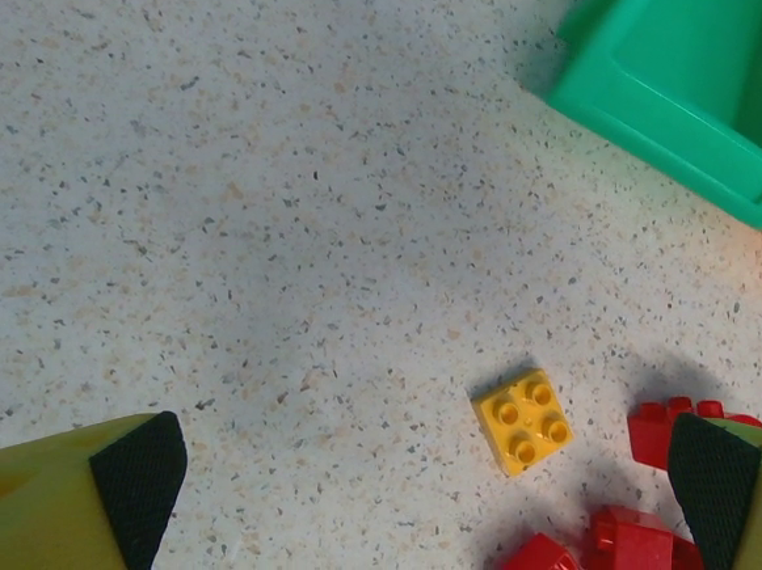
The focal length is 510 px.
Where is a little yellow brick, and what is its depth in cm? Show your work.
Position in the image: (525, 419)
Edges: (503, 384), (543, 458)
Size in the image = sqrt((543 - 503)^2 + (458 - 384)^2) = 84 px
Physical size: about 3.2 cm
Depth = focal length * physical size / size in the image = 510 * 3.2 / 84 = 19.4 cm
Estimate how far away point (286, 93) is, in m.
0.204
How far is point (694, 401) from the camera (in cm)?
23.7
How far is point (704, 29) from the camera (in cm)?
27.5
